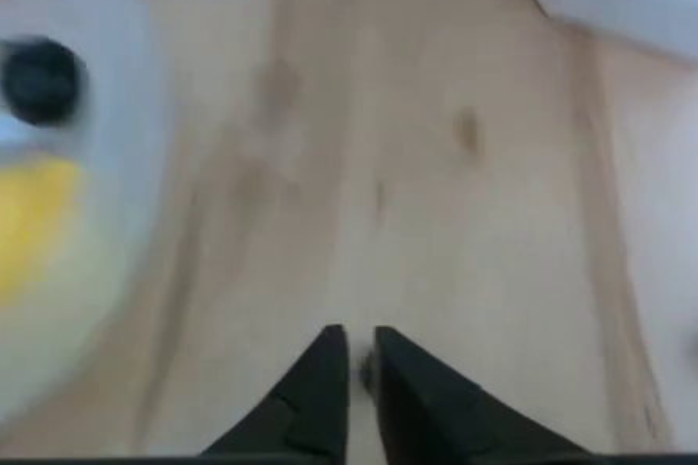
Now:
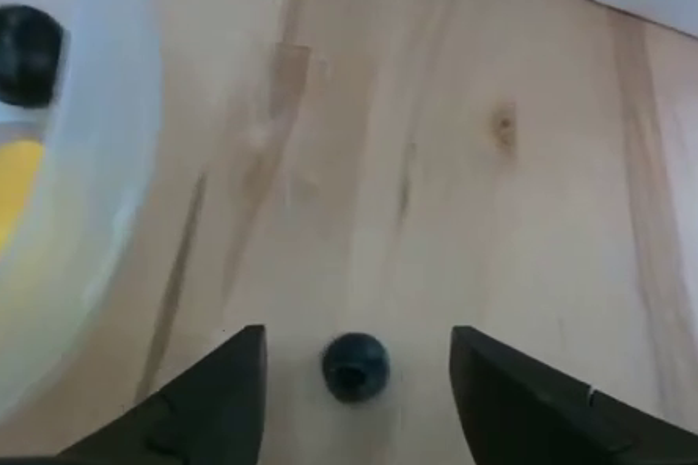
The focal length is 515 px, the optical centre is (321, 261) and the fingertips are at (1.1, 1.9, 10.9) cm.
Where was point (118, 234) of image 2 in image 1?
[133, 244]
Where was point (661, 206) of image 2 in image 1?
[610, 202]
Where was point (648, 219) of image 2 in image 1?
[598, 213]
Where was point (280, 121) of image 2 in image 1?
[269, 133]
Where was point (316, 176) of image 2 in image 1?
[302, 181]
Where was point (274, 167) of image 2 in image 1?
[264, 174]
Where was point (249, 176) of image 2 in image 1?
[242, 183]
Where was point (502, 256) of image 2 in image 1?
[468, 249]
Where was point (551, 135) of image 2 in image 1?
[513, 139]
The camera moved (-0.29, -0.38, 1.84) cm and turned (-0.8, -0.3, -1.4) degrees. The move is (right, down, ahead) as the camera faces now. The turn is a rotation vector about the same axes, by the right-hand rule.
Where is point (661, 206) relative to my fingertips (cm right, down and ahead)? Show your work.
Same point in image 1: (610, 202)
Lens distortion: small
With the camera's turn undone = (610, 202) rotated by (0.8, 0.3, 1.4) degrees = (615, 202)
Disparity in x = 615 - 661 = -46 px
Pixels from centre = 615 - 321 = 294 px
Depth = (focal length · move right - pixels from centre · move ahead) / disparity = (515 · (-0.29) - 294 · 1.84) / (-46) = (-149.35 - 540.96) / (-46) = -690.31 / (-46) = 15.0 cm
Right of the camera = (x - centre x) · depth / focal length = (661 - 321) · 15.0 / 515 = 9.9 cm
Down from the camera = (y - centre y) · depth / focal length = (206 - 261) · 15.0 / 515 = -1.6 cm
Offset = (right, down, depth) - fingertips = (9.9, -1.6, 15.0) - (1.1, 1.9, 10.9) = (8.8, -3.5, 4.1) cm
Between the fingers? no
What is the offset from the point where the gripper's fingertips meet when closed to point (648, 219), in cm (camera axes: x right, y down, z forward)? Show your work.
Same point in image 1: (598, 213)
Lens distortion: small
With the camera's turn undone = (598, 213) rotated by (0.8, 0.3, 1.4) degrees = (603, 212)
Disparity in x = 603 - 648 = -45 px
Pixels from centre = 603 - 321 = 282 px
Depth = (focal length · move right - pixels from centre · move ahead) / disparity = (515 · (-0.29) - 282 · 1.84) / (-45) = (-149.35 - 518.88) / (-45) = -668.23 / (-45) = 14.8 cm
Right of the camera = (x - centre x) · depth / focal length = (648 - 321) · 14.8 / 515 = 9.4 cm
Down from the camera = (y - centre y) · depth / focal length = (219 - 261) · 14.8 / 515 = -1.2 cm
Offset = (right, down, depth) - fingertips = (9.4, -1.2, 14.8) - (1.1, 1.9, 10.9) = (8.3, -3.1, 3.9) cm
Between the fingers? no
